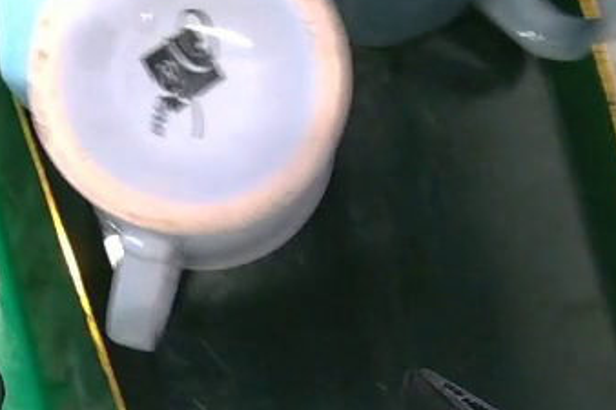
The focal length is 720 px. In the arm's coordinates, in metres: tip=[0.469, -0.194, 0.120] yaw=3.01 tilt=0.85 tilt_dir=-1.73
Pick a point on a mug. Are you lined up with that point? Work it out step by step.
Mug: at (188, 51)
Where the gripper would land if lowered vertically: (201, 341)
Gap right in the picture ~ -0.003 m
Gap up in the picture ~ 0.070 m
Picture right, in the arm's axes = (cos(yaw), sin(yaw)) = (cos(3.01), sin(3.01)) = (-0.991, 0.131)
Picture up, in the arm's axes = (-sin(yaw), cos(yaw)) = (-0.131, -0.991)
Move = gap right * picture right + gap up * picture up = -0.003 * (-0.991, 0.131) + 0.070 * (-0.131, -0.991) = (-0.006, -0.070) m
New position = tip + move = (0.469, -0.194) + (-0.006, -0.070) = (0.463, -0.264) m
Distance to move = sqrt((-0.006)**2 + (-0.070)**2) = 0.070 m
Lined up (within 0.02 m)? 0.070 >= 0.02, so no
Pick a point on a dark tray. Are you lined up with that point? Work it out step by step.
Dark tray: at (476, 246)
Where the gripper would land if lowered vertically: (201, 341)
Gap right in the picture ~ 0.094 m
Gap up in the picture ~ 0.034 m
Picture right, in the arm's axes = (cos(yaw), sin(yaw)) = (cos(3.01), sin(3.01)) = (-0.991, 0.131)
Picture up, in the arm's axes = (-sin(yaw), cos(yaw)) = (-0.131, -0.991)
Move = gap right * picture right + gap up * picture up = 0.094 * (-0.991, 0.131) + 0.034 * (-0.131, -0.991) = (-0.098, -0.021) m
New position = tip + move = (0.469, -0.194) + (-0.098, -0.021) = (0.371, -0.215) m
Distance to move = sqrt((-0.098)**2 + (-0.021)**2) = 0.100 m
Lined up (within 0.02 m)? 0.100 >= 0.02, so no
